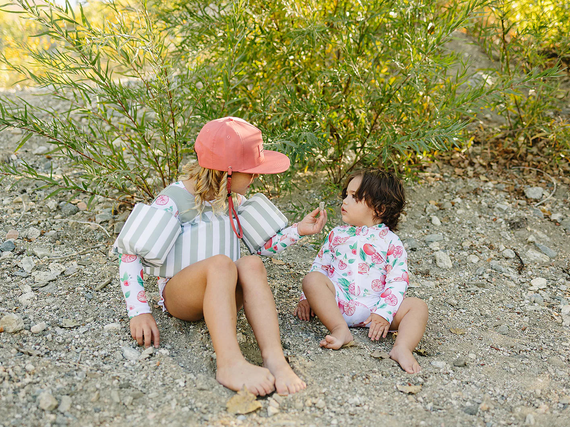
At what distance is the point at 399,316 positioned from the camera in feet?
6.87

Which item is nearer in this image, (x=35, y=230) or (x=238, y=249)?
(x=238, y=249)

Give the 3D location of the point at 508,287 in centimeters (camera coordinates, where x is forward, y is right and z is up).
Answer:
(262, 113, -38)

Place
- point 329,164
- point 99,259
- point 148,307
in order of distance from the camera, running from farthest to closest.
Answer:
point 329,164, point 99,259, point 148,307

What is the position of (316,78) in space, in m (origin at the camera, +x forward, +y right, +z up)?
(2.82, 0.17, 0.74)

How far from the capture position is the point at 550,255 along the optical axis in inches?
114

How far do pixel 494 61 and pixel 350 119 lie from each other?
1.66m

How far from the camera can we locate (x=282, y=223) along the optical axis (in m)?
2.22

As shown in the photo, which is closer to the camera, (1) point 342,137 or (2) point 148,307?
(2) point 148,307

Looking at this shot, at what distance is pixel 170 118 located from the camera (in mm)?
2637

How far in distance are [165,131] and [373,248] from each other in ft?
3.76

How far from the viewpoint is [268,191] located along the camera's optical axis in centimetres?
308

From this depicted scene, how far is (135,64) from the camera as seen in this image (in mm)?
2417

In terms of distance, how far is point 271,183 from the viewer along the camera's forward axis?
10.2ft

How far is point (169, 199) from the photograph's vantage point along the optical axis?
1983 millimetres

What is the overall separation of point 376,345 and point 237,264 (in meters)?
0.64

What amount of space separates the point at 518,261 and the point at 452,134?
908 millimetres

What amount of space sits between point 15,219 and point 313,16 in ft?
6.25

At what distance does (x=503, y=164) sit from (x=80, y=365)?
308 centimetres

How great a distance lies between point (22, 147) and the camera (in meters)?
3.46

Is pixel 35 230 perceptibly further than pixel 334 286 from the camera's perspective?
Yes

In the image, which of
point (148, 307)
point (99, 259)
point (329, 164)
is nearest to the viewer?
point (148, 307)

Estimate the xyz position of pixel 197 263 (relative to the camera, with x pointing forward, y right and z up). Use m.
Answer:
(1.89, -0.32, -0.19)
